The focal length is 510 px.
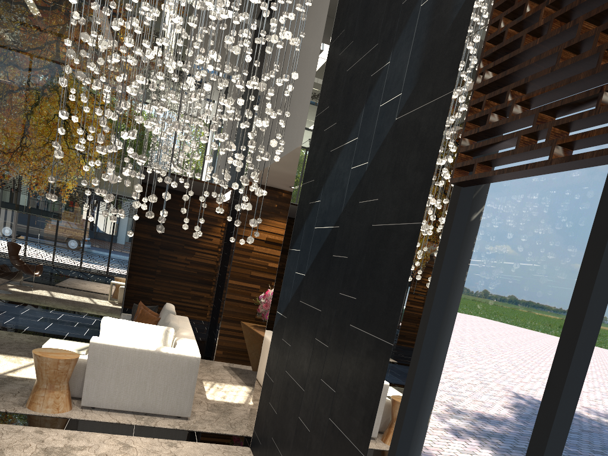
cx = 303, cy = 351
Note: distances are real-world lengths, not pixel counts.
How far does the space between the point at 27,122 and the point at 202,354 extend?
4.12 meters

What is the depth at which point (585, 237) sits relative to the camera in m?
1.38

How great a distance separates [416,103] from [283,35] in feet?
3.33

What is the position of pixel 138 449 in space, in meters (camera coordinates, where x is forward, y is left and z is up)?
(4.21, 1.36, -0.81)

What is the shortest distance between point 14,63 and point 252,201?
363 cm

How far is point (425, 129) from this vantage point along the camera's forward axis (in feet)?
7.76

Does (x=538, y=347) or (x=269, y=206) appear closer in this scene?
(x=538, y=347)

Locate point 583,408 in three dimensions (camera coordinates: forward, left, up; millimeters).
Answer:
(1297, -709, -145)

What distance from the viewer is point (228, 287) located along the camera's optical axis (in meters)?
7.89

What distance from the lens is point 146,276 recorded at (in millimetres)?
11627

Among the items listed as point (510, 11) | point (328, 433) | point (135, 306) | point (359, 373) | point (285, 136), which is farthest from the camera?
point (135, 306)

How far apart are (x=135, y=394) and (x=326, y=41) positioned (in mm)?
3588

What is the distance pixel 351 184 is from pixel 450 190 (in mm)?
1242

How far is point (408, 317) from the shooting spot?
88.7 inches

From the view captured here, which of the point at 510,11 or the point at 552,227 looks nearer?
the point at 552,227

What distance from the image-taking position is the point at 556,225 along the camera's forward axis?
1.48 metres

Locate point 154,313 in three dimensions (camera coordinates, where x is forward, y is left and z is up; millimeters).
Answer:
(6789, 1980, 501)

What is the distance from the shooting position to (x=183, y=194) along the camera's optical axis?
11456 mm

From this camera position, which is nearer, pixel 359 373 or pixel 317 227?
pixel 359 373

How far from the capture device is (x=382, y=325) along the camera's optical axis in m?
2.49

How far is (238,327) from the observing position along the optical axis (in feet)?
26.4

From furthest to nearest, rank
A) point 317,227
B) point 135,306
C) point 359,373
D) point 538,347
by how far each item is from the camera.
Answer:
point 135,306, point 317,227, point 359,373, point 538,347

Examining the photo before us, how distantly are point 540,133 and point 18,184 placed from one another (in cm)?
766
